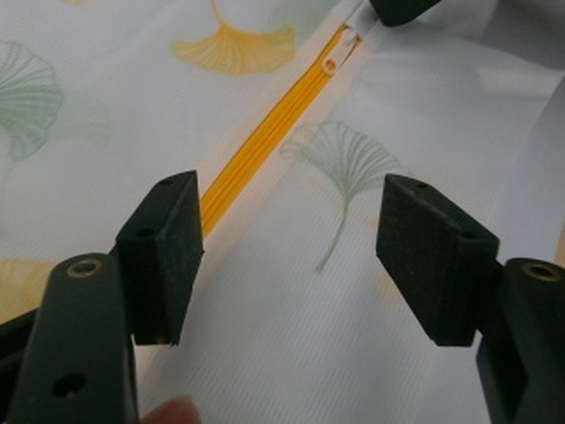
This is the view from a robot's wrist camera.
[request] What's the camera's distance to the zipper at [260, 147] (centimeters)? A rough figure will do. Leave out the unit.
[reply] 15
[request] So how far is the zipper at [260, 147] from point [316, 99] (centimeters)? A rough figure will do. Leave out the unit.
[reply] 4
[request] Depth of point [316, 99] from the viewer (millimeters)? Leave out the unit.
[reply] 164
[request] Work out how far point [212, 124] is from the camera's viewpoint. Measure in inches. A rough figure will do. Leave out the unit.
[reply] 6
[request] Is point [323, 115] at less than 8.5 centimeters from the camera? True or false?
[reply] False.
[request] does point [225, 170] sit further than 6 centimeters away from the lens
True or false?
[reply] True.
